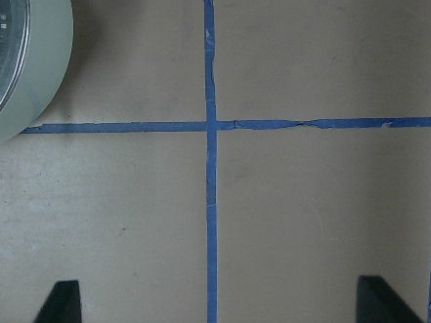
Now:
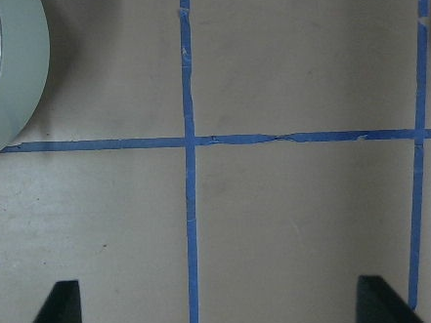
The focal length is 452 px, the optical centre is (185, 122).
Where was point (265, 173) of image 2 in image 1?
[287, 159]
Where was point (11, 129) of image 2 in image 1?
[33, 109]
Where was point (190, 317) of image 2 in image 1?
[207, 303]
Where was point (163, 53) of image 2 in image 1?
[186, 36]
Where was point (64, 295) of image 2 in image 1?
on the gripper
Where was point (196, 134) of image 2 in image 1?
[219, 118]
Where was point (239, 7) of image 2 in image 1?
out of view
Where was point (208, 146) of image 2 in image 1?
[230, 131]
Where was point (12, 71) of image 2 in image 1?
[37, 49]
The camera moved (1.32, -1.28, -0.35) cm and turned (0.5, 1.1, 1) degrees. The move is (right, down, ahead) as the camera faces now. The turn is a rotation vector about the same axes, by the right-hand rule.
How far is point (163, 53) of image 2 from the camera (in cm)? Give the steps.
Match in image 1: (186, 36)
Lens distortion: small
Without the rotation = (186, 36) rotated by (-0.5, -1.1, -1) degrees = (176, 40)
Parallax in x = 176 - 163 = 13 px
Pixels from centre = 176 - 185 = -9 px
Depth = (focal length · move right - pixels from centre · move ahead) / parallax = (452 · 1.32 - (-9) · (-0.35)) / 13 = (596.64 - 3.15) / 13 = 593.49 / 13 = 45.7 cm
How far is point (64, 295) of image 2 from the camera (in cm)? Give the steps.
Match in image 1: it moves with the camera, so can't triangulate
Depth by eye ≈ 13.2 cm
